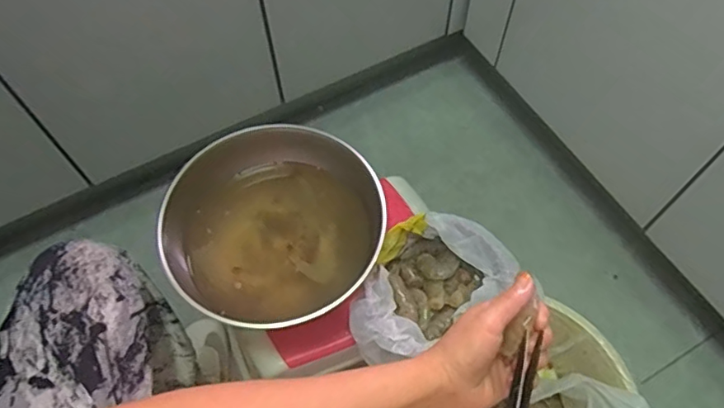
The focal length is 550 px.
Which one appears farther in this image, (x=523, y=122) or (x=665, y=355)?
(x=523, y=122)

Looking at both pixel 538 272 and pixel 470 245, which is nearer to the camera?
pixel 470 245

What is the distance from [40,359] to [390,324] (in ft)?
1.106

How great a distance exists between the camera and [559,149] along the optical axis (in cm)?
116.6

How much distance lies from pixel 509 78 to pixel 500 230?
1.015 feet

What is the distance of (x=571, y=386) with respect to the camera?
0.665 metres

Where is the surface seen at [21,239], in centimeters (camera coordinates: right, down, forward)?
(-65.0, 6.9, 104.7)

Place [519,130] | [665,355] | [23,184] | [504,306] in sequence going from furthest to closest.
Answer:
[519,130], [23,184], [665,355], [504,306]

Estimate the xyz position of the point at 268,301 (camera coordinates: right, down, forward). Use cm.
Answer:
(-11.2, 11.6, 65.8)

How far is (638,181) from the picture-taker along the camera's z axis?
99.6 centimetres

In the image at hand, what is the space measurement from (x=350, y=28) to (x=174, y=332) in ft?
2.158

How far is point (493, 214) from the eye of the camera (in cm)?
109.2

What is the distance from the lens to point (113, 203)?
3.526 ft

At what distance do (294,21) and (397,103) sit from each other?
1.042ft

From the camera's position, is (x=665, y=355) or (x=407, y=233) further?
(x=665, y=355)

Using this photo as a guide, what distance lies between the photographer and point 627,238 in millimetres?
1050

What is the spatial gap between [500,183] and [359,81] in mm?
369

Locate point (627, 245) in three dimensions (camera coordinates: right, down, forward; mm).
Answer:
(507, 79, 1045)

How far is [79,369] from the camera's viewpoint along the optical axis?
1.655 feet

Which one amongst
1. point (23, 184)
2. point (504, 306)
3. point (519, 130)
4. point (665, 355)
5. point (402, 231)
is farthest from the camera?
point (519, 130)

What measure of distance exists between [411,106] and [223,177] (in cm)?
61.6

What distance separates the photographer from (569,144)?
1.071 meters

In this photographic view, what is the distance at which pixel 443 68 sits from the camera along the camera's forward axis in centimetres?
125.3
